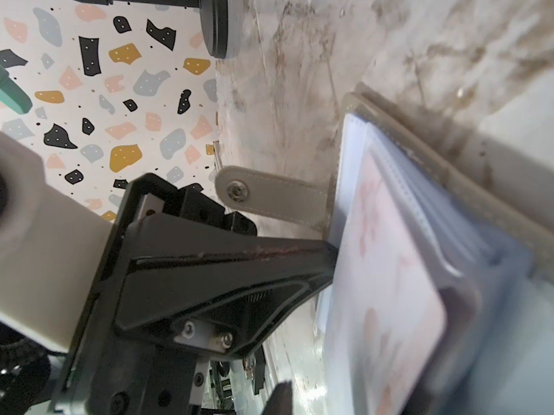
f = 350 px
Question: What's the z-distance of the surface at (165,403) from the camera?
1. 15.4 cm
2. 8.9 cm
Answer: 1. 15.4 cm

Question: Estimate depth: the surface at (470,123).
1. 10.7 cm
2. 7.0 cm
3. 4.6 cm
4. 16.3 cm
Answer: 2. 7.0 cm

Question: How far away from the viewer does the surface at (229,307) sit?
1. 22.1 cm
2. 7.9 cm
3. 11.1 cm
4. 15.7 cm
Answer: 4. 15.7 cm

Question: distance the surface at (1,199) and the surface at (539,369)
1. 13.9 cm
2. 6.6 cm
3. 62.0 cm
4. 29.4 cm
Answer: 1. 13.9 cm

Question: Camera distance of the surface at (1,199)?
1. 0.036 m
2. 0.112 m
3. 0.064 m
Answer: 2. 0.112 m

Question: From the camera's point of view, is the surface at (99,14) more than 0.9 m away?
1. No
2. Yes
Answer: 1. No

